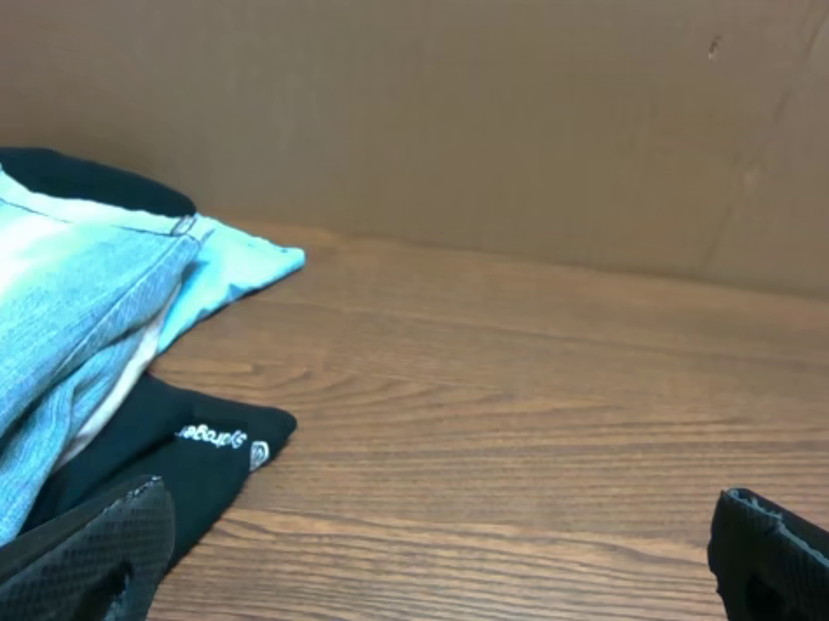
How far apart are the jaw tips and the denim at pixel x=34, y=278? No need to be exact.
Approx. 0.35m
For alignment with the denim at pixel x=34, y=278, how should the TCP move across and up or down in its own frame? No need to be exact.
0.25m to the left, then 0.06m down
